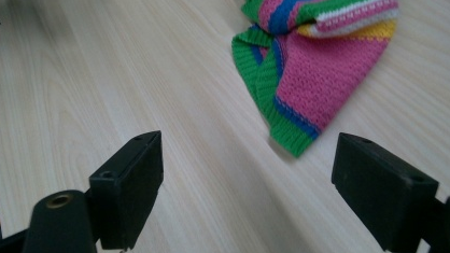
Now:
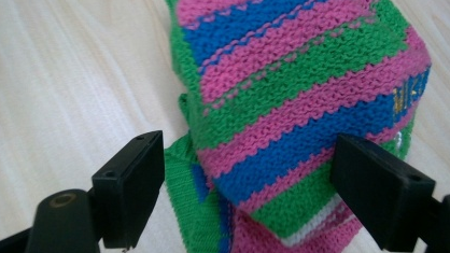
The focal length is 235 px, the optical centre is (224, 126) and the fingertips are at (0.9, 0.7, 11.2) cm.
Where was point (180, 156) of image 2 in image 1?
[244, 39]
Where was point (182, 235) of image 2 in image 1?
[248, 87]
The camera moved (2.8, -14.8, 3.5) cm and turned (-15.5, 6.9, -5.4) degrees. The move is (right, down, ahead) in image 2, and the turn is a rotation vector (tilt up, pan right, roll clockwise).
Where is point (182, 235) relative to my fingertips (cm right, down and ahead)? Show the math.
In image 1: (248, 87)
Lens distortion: small
With the camera's turn undone = (248, 87) rotated by (15.5, -6.9, 5.4) degrees = (227, 19)
Parallax in y = 19 - 235 = -216 px
Pixels from centre = 19 - 126 = -107 px
Depth = (focal length × move down - pixels from centre × move ahead) / parallax = (235 × (-14.8) - (-107) × 3.5) / (-216) = (-3478 - (-374.5)) / (-216) = -3103.5 / (-216) = 14.4 cm
Right of the camera = (x - centre x) × depth / focal length = (182 - 224) × 14.4 / 235 = -2.6 cm
Down from the camera = (y - centre y) × depth / focal length = (235 - 126) × 14.4 / 235 = 6.7 cm
From the fingertips = (right, down, depth) - fingertips = (-2.6, 6.7, 14.4) - (0.9, 0.7, 11.2) = (-3.5, 6.0, 3.2) cm
Would the fingertips close on that exact spot? no
